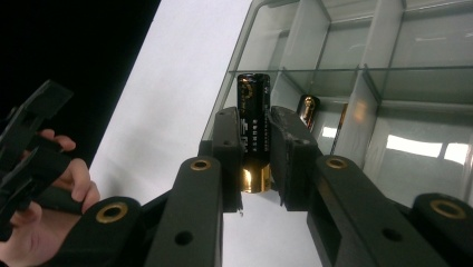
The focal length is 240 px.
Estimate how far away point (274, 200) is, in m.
0.173
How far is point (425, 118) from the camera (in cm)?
13.1
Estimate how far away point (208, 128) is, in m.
0.180
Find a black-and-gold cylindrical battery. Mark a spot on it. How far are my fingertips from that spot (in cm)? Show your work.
Where the fingertips would meet: at (255, 147), depth ~ 11.2 cm
Black-and-gold cylindrical battery: at (253, 106), depth ~ 10.2 cm
Forward = object depth - fingertip depth = 10.2 - 11.2 = -1.0 cm
Right of the fingertips ~ -0.1 cm
Down from the fingertips ~ -1.8 cm
Distance = sqrt(forward**2 + right**2 + down**2) = sqrt((-1.0)**2 + (-0.1)**2 + (-1.8)**2) = 2.1 cm
